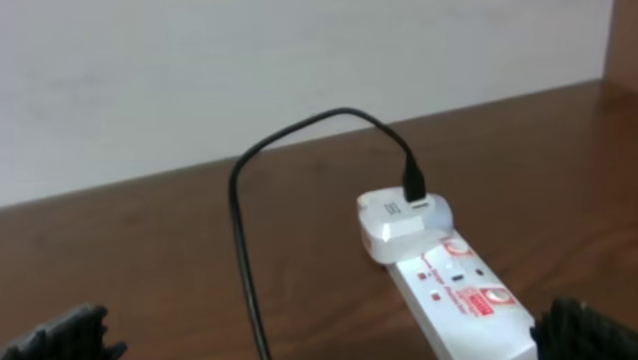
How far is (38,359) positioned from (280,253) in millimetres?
336

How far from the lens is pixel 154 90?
548 mm

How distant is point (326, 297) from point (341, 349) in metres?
0.053

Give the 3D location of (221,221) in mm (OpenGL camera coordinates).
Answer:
(-106, -44, -470)

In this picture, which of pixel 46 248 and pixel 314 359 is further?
pixel 46 248

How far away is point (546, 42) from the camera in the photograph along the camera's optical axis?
631 mm

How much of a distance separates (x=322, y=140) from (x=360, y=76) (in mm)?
100

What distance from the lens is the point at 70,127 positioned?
0.547 meters

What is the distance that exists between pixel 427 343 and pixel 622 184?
27.5 cm

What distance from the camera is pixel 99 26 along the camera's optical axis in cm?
50.3

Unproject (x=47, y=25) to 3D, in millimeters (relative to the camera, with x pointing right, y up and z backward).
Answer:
(-308, 176, -491)

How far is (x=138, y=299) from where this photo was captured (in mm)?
380

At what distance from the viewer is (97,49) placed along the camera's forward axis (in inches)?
20.23

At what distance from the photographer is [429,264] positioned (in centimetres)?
32.8

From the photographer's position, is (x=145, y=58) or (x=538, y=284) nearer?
(x=538, y=284)

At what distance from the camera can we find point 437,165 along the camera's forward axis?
1.659ft

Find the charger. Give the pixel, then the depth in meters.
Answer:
[238, 233], 0.443 meters
